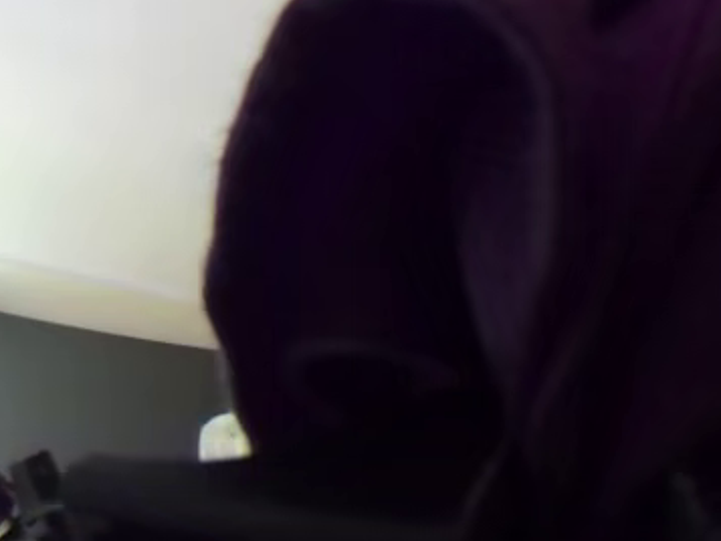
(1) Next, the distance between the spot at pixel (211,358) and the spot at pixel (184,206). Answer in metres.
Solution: 1.193
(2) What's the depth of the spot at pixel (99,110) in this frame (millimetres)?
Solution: 755
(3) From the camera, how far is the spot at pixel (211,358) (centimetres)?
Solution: 212.6
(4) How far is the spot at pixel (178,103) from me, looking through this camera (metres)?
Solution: 0.736
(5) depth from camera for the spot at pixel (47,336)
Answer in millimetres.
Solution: 1938
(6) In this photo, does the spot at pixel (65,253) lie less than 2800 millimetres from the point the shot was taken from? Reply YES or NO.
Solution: YES.
